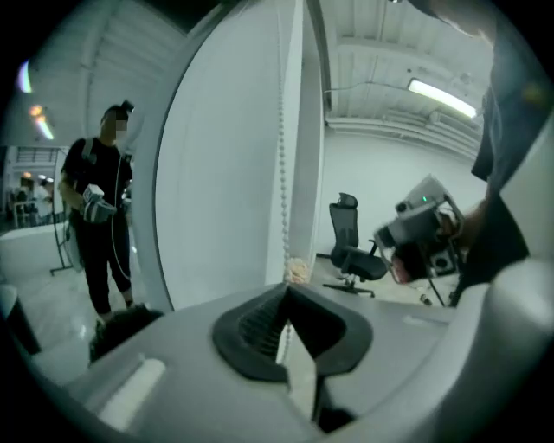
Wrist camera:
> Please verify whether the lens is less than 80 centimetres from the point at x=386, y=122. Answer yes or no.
No
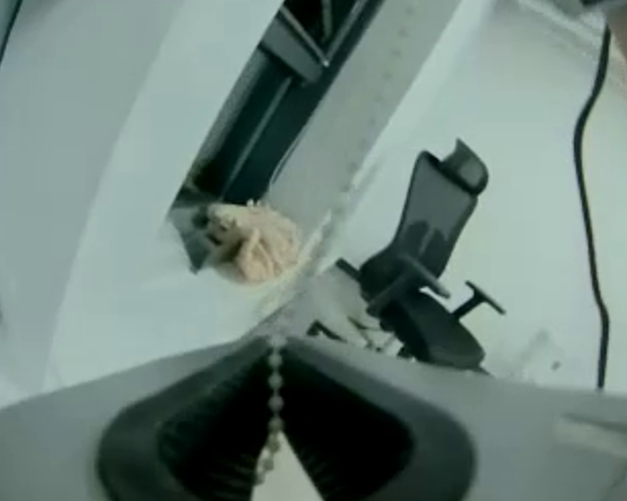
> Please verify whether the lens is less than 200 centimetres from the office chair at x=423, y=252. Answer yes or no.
Yes
